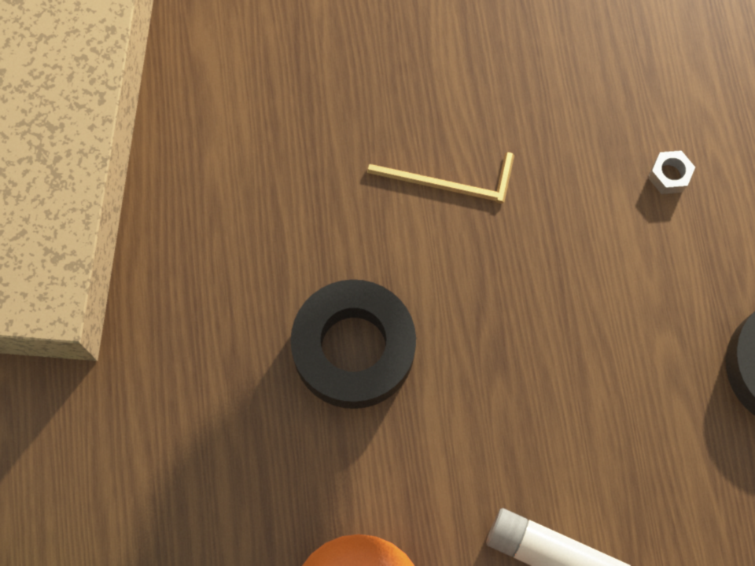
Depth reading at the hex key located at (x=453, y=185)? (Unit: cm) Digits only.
60
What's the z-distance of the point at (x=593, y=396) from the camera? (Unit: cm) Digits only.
57
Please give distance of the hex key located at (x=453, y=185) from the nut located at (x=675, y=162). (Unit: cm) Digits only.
12
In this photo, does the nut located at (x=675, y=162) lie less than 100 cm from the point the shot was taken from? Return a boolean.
True
